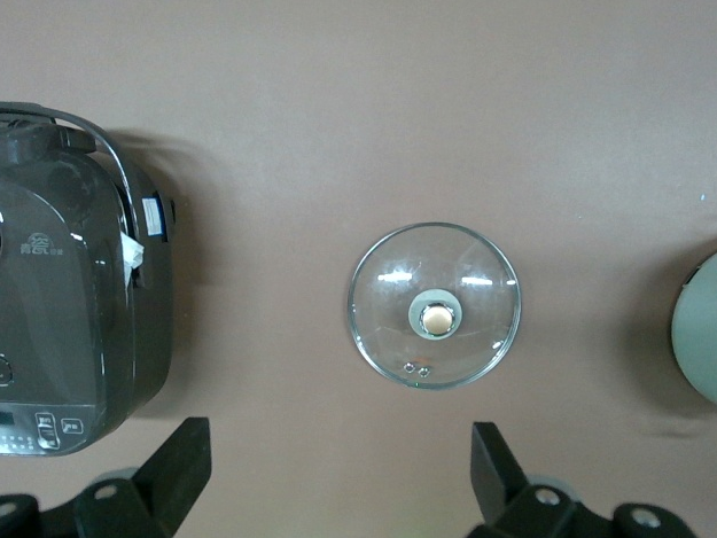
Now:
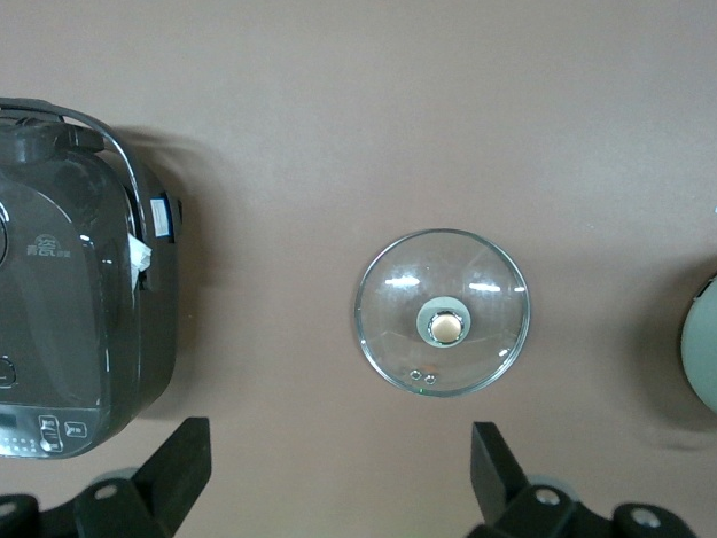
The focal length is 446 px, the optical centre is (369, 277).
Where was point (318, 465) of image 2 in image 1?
[315, 460]
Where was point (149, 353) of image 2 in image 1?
[144, 351]
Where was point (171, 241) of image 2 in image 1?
[164, 240]
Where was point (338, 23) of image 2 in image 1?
[325, 22]
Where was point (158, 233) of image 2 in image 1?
[151, 232]
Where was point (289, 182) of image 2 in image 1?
[280, 180]
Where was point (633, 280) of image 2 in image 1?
[623, 269]
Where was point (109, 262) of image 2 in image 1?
[102, 262]
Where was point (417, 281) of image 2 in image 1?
[408, 275]
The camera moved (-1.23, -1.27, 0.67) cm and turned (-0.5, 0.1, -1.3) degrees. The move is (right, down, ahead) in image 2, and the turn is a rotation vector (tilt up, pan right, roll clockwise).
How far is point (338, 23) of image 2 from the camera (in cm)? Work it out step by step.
Match in image 1: (325, 22)
Lens distortion: small
Without the rotation = (325, 22) rotated by (0.5, -0.1, 1.3) degrees = (330, 16)
Parallax in x = 330 - 338 = -8 px, too small to triangulate
Depth ≈ 55.8 cm
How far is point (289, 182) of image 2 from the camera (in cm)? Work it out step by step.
Match in image 1: (280, 180)
Lens distortion: small
Without the rotation = (280, 180) rotated by (0.5, -0.1, 1.3) degrees = (281, 174)
Parallax in x = 281 - 289 = -8 px, too small to triangulate
Depth ≈ 59.6 cm
